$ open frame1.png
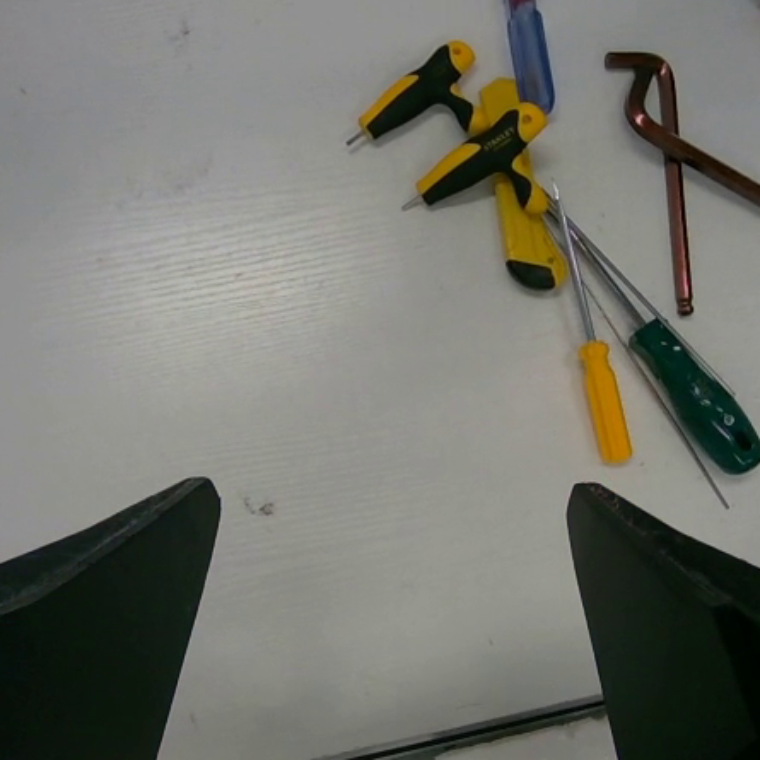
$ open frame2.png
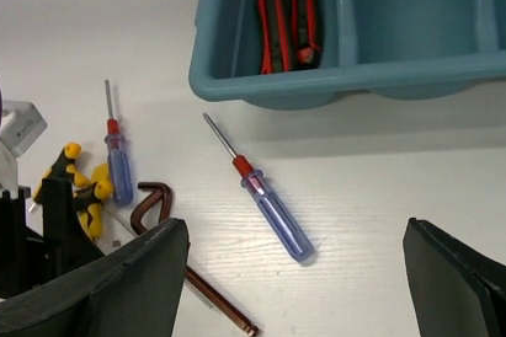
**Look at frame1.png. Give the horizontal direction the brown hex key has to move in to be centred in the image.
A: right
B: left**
B

